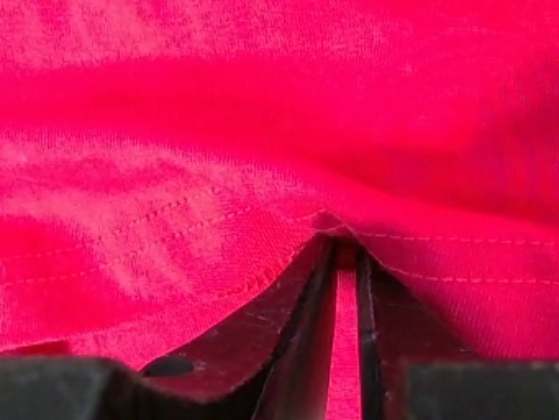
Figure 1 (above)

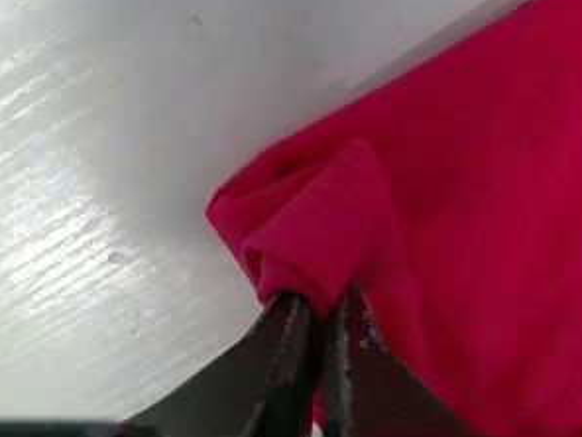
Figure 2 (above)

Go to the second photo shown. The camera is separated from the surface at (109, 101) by 14 centimetres.
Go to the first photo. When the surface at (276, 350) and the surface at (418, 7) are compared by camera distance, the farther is the surface at (418, 7).
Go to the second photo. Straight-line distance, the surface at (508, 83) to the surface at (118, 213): 8 centimetres.
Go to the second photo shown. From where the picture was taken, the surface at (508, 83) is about 15 centimetres away.
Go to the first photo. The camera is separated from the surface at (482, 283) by 13 centimetres.
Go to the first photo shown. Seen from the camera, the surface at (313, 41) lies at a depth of 13 centimetres.
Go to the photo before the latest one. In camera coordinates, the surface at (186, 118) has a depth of 14 centimetres.
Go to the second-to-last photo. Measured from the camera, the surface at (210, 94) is 14 centimetres away.
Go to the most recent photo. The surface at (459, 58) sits 15 centimetres from the camera.
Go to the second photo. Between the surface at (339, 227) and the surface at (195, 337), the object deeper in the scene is the surface at (195, 337).
